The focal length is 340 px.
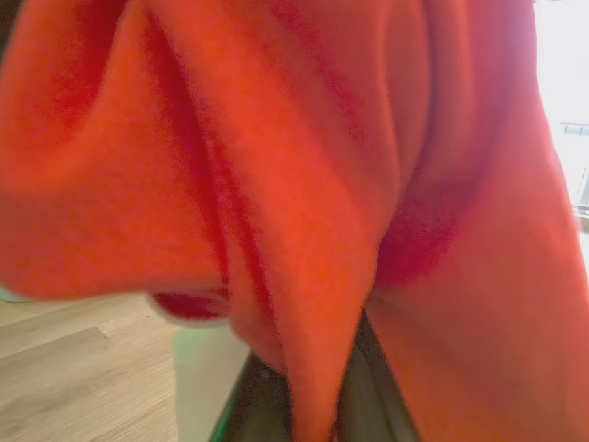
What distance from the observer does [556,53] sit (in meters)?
2.761

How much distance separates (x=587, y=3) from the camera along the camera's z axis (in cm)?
255.3

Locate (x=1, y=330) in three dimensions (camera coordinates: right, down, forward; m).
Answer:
(-0.877, 0.328, 1.030)

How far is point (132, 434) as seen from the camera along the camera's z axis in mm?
718

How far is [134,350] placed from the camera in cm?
97.4

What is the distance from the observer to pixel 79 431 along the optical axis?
2.355ft

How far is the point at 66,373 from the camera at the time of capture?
87.3cm

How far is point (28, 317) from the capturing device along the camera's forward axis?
3.603 feet

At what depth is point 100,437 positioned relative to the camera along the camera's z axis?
70.7cm

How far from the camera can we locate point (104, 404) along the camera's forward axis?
0.787m
